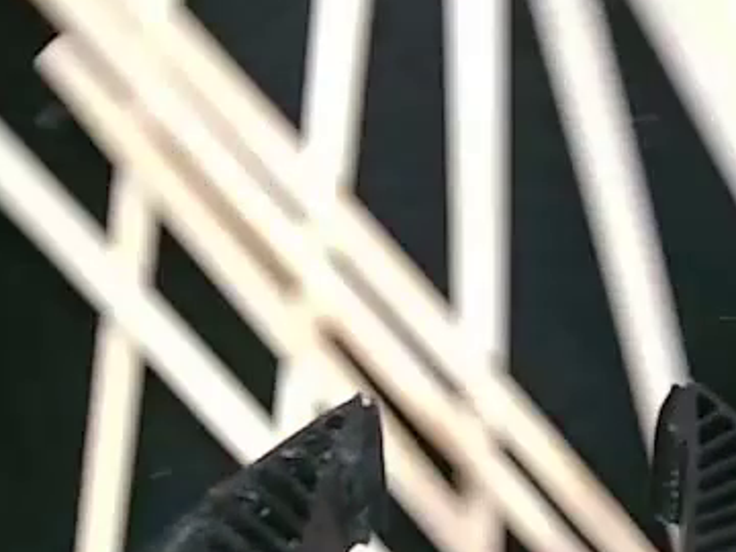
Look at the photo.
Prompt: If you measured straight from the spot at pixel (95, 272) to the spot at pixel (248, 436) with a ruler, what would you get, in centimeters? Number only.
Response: 3.6

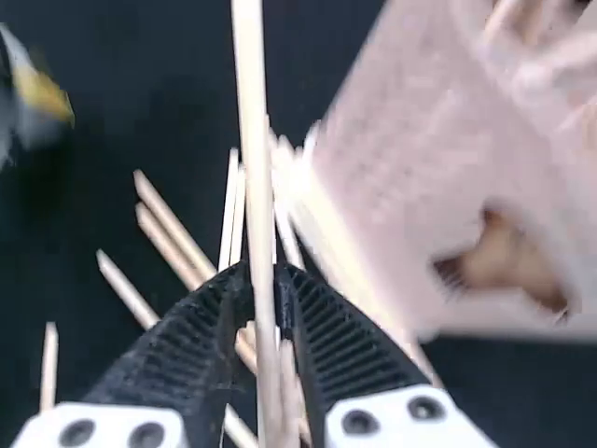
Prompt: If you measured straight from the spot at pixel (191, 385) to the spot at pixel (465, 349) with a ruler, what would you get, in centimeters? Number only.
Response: 22.4

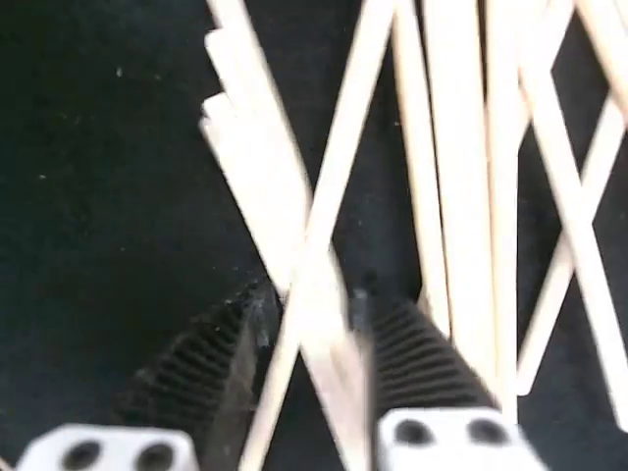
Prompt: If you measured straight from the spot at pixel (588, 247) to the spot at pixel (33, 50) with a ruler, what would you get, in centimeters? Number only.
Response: 14.3

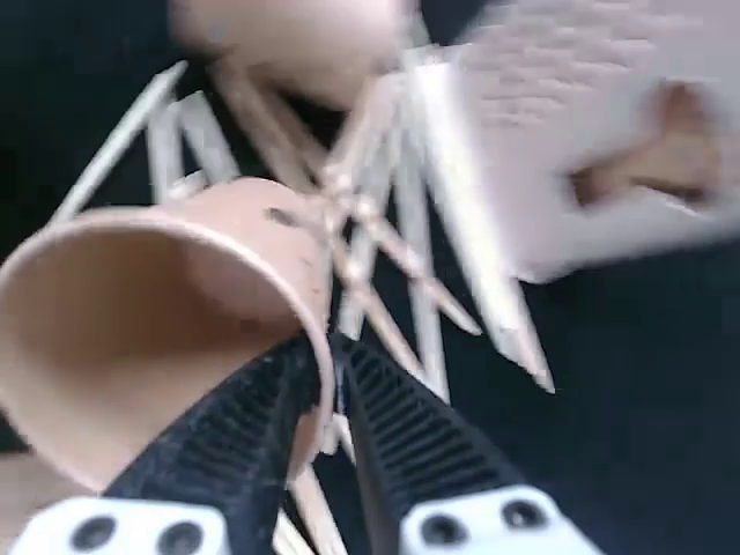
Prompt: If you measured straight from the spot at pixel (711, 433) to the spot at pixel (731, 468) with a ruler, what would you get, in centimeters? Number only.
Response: 2.7

